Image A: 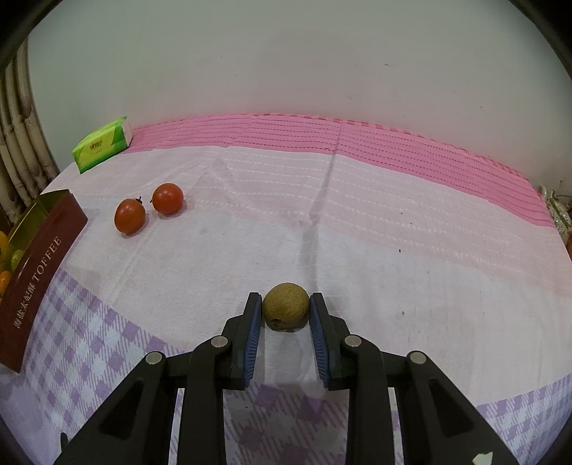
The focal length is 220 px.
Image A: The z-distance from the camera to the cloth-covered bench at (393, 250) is 155 mm.
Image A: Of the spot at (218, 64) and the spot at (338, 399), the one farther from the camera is the spot at (218, 64).
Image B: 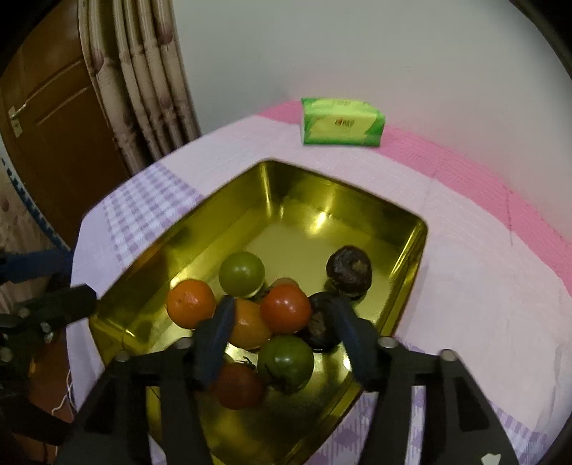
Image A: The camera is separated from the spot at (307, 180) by 215 mm.
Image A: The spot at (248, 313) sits 99 mm from the camera.
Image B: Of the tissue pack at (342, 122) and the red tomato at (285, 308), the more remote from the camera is the tissue pack.
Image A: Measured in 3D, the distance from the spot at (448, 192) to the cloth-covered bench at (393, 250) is 141 mm.
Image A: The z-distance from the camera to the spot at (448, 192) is 207 mm.
